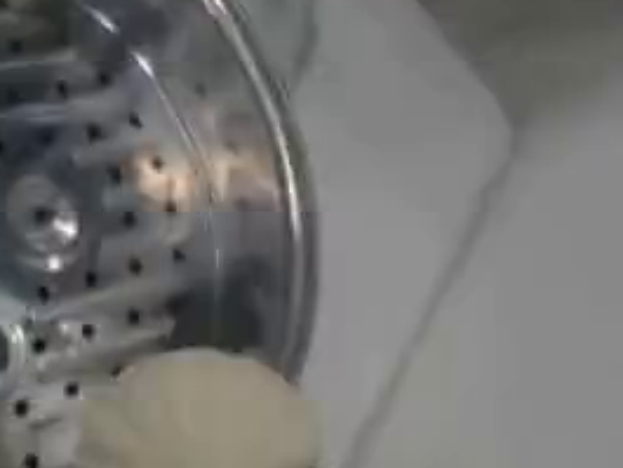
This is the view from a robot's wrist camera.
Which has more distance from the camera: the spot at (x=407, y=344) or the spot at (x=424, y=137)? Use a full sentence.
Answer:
In this photo, of the spot at (x=424, y=137) and the spot at (x=407, y=344), the more distant one is the spot at (x=424, y=137).
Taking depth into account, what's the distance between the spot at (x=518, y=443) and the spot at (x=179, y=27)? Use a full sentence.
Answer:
The real-world distance between the spot at (x=518, y=443) and the spot at (x=179, y=27) is approximately 0.295 meters.
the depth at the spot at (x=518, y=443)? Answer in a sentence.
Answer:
The distance from the camera to the spot at (x=518, y=443) comes out to 0.456 meters.
